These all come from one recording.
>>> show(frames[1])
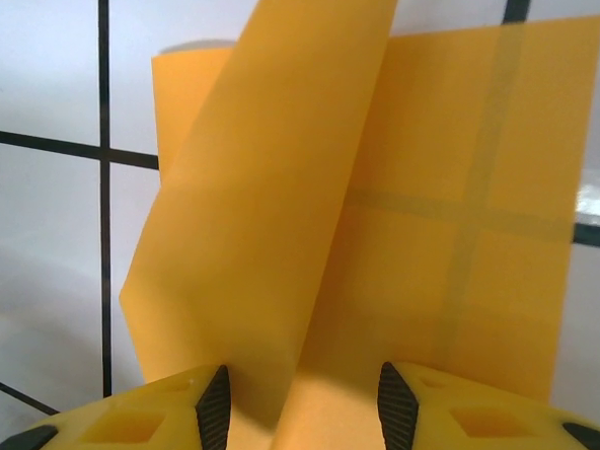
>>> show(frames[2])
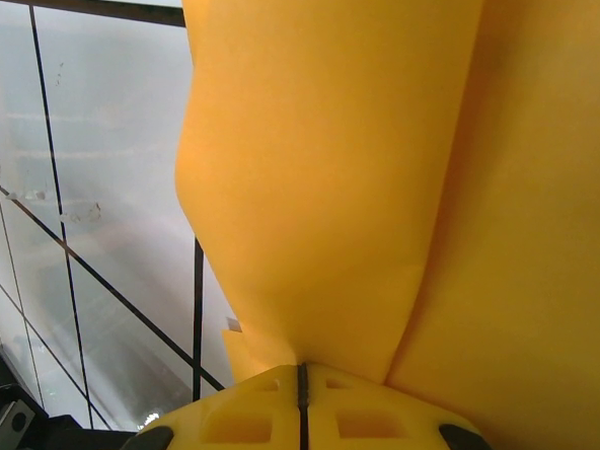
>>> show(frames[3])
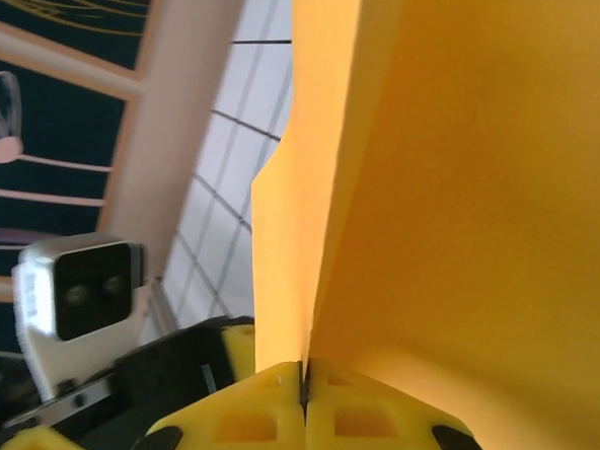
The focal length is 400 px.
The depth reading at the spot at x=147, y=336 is 68 cm.
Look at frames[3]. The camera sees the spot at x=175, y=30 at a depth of 58 cm.
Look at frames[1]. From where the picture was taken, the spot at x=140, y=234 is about 11 cm away.
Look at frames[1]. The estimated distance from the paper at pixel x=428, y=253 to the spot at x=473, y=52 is 4 cm.
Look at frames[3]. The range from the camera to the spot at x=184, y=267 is 59 cm.
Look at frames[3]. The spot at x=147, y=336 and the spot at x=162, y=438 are 69 cm apart.
